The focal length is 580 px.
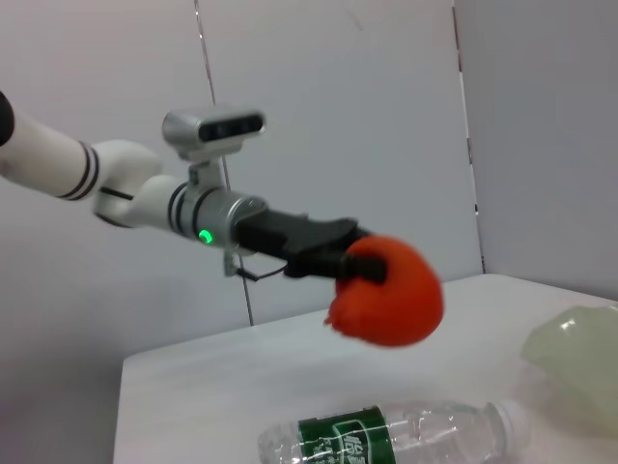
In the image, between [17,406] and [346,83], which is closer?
[17,406]

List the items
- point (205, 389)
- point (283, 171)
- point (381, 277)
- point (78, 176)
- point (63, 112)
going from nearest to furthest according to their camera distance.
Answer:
point (381, 277)
point (78, 176)
point (205, 389)
point (63, 112)
point (283, 171)

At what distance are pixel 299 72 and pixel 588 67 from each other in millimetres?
391

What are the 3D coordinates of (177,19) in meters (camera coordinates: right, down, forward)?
(-0.191, -0.296, 0.815)

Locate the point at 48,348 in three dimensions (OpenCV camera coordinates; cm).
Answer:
(-35.6, 15.3, 78.7)

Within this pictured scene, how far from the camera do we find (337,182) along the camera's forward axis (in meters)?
0.906

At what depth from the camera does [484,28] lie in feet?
2.919

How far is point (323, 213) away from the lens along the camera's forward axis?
0.901 meters

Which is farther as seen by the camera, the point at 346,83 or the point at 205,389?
the point at 346,83

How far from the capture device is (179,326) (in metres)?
0.842

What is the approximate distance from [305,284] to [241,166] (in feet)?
0.671

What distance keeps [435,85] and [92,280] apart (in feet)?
1.970

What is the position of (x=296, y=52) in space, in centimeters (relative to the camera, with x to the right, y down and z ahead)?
(-2.8, -26.9, 87.2)

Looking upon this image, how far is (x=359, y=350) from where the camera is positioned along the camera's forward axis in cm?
69.0

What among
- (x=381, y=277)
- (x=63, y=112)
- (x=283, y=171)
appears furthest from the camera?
(x=283, y=171)

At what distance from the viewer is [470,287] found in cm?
90.8

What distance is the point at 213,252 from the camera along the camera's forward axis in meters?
0.851

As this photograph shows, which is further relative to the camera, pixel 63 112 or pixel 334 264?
pixel 63 112

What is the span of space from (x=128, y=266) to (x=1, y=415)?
25.0 centimetres

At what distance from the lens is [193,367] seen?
28.12 inches

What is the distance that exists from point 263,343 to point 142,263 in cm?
20.7

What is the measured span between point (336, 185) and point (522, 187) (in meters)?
0.278

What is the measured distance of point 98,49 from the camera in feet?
2.580
